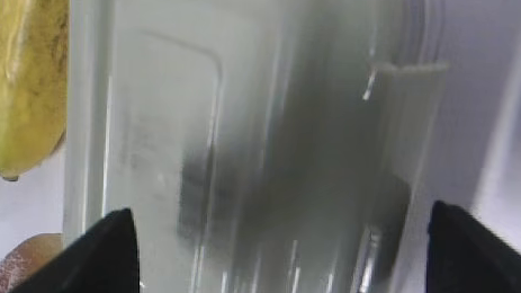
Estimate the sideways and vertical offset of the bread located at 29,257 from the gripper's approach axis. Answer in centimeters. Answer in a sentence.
To line the gripper up with the bread located at 29,257 in its own frame, it should move 11 cm to the left and 8 cm down.
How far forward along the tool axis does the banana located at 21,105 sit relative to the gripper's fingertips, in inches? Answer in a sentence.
Projected onto the approach axis, the distance from the fingertips to the banana located at 21,105 comes to 5 in.
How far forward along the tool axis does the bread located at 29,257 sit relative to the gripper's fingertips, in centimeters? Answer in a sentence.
To be level with the bread located at 29,257, the gripper must still advance 11 cm.
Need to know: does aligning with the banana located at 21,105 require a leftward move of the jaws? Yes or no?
yes
